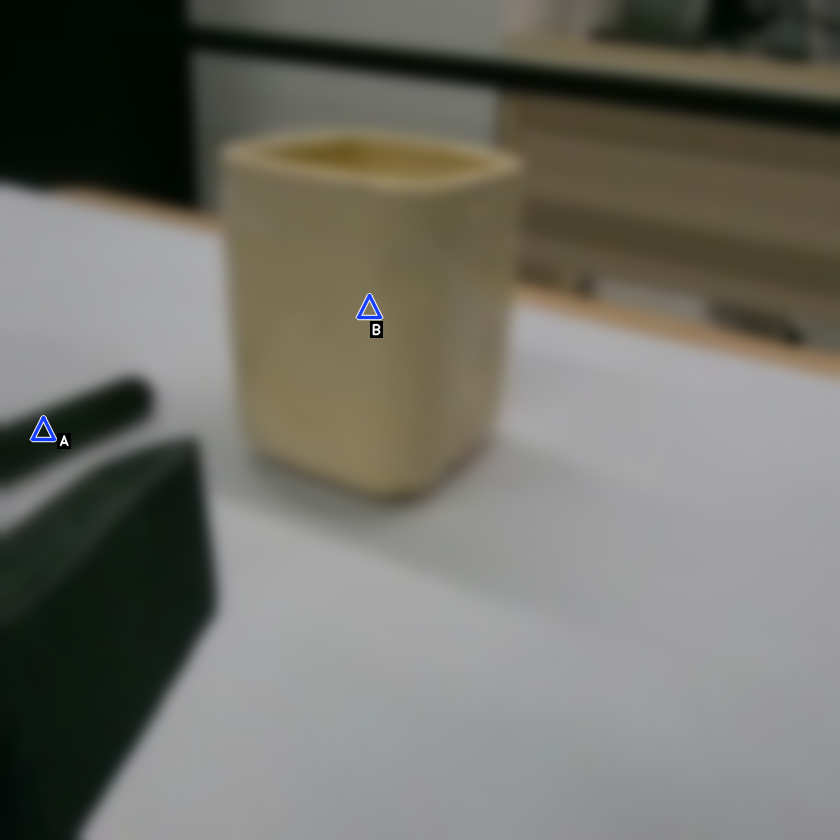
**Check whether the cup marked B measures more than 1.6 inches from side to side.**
Yes

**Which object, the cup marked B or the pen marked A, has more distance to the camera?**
pen

